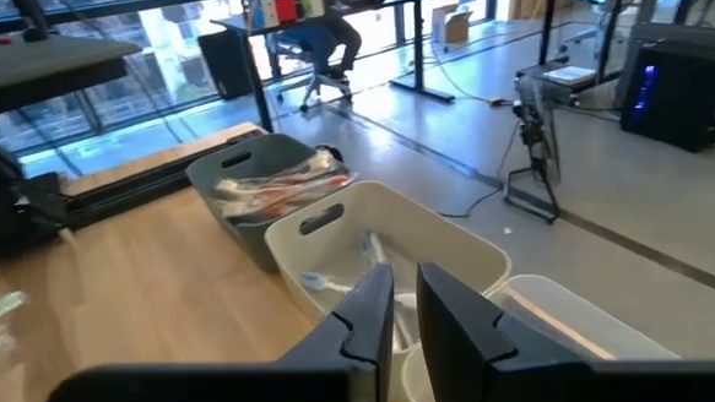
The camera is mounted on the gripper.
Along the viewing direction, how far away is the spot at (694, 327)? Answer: Somewhere near 4.1 feet.
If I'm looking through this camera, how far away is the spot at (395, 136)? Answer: Depth: 8.8 feet.
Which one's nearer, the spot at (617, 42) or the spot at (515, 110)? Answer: The nearer one is the spot at (515, 110).
